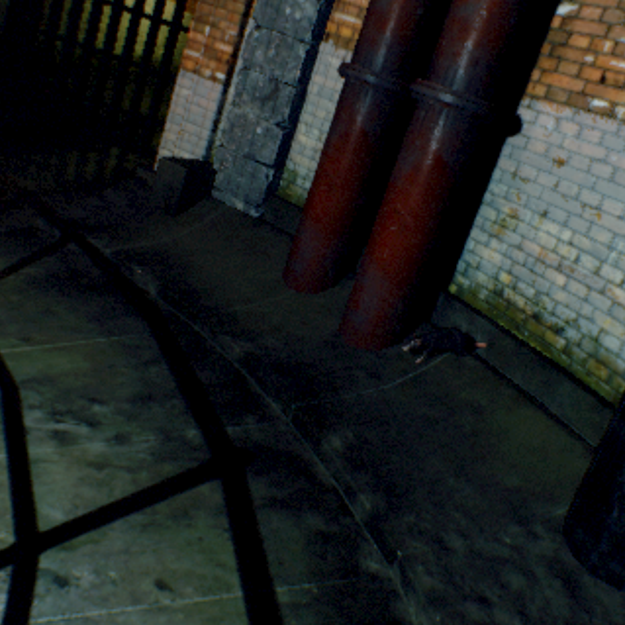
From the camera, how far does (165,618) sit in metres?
2.42

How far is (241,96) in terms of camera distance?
223 inches

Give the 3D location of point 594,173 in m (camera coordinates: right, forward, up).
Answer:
(1.78, 3.70, 0.88)

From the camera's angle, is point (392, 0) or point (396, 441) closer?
point (396, 441)

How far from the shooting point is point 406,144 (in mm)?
4059

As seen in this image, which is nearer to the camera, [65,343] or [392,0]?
[65,343]

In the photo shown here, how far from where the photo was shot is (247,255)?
5404 millimetres

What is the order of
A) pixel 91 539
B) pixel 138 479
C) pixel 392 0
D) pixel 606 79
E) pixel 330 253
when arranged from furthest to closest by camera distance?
pixel 330 253 → pixel 392 0 → pixel 606 79 → pixel 138 479 → pixel 91 539

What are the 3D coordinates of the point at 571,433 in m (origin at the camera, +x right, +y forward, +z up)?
(1.51, 3.61, -0.69)

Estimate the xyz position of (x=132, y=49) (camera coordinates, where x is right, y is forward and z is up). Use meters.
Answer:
(-2.65, 9.27, 3.96)

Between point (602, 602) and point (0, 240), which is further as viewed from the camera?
point (0, 240)

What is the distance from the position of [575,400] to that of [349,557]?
1.67 m

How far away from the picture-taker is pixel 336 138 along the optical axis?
460 centimetres

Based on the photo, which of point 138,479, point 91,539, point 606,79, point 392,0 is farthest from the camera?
point 392,0

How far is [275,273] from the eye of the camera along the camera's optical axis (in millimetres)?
5209

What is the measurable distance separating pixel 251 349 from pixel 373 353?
840mm

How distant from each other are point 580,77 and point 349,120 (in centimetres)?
164

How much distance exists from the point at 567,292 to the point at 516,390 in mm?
701

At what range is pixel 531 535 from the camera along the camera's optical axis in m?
3.11

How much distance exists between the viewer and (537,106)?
4025 millimetres

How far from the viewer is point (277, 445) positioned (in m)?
3.53

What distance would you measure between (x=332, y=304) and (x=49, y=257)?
212 cm

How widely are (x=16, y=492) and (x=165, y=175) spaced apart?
11.7ft
